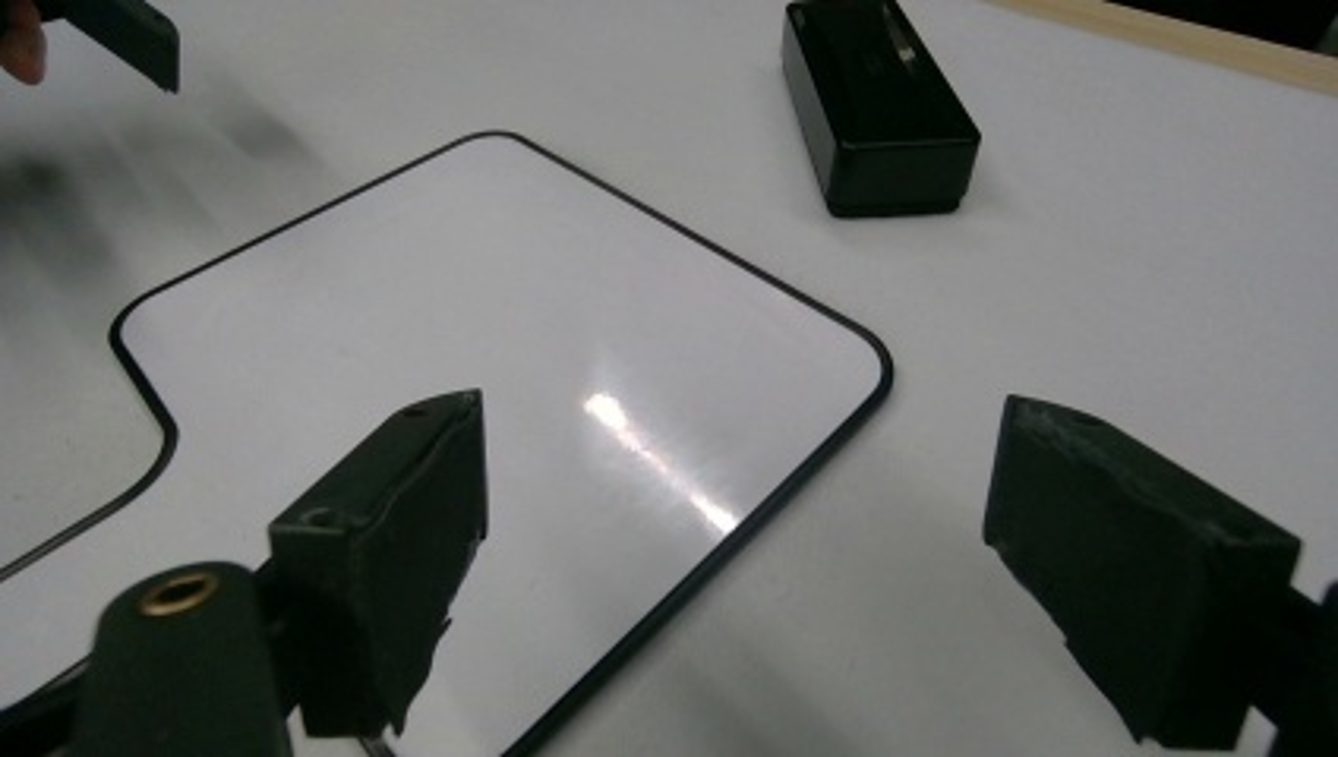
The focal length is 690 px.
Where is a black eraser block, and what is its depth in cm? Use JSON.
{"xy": [885, 121], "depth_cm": 23.3}
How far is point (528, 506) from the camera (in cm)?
17.0
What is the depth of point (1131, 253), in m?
0.226
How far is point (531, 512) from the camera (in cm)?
16.9
